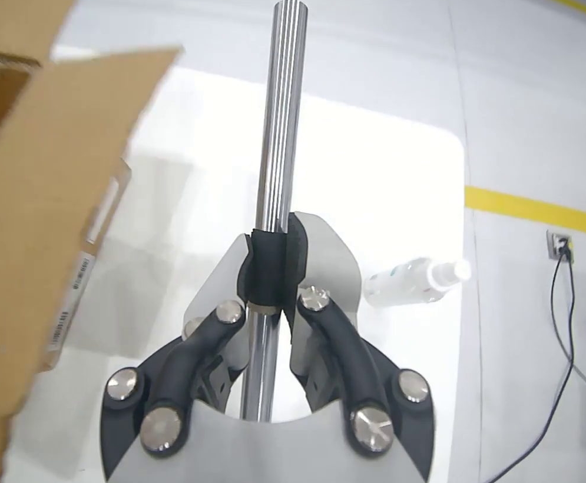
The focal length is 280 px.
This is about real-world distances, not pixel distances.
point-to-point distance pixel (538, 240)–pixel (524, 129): 52.9 cm
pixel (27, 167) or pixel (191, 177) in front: pixel (27, 167)
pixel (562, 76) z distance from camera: 136.5 cm
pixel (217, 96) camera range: 36.4 cm
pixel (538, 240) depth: 110.6 cm
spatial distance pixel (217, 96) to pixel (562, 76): 192.8 cm
